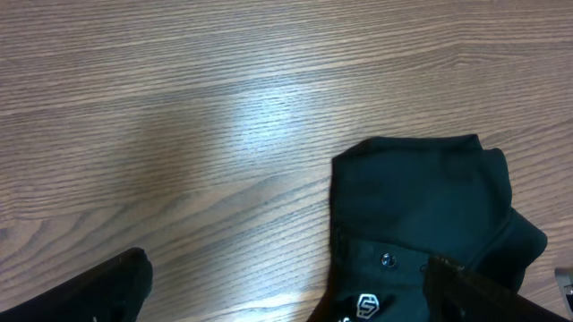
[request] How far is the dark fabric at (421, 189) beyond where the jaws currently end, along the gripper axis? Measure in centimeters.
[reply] That'd be 17.7 centimeters.
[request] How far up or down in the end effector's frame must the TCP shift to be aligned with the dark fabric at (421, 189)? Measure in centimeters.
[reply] Move the gripper 8.0 centimeters down.
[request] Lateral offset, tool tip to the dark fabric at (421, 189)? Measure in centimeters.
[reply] Best guess: 13.3 centimeters to the right.
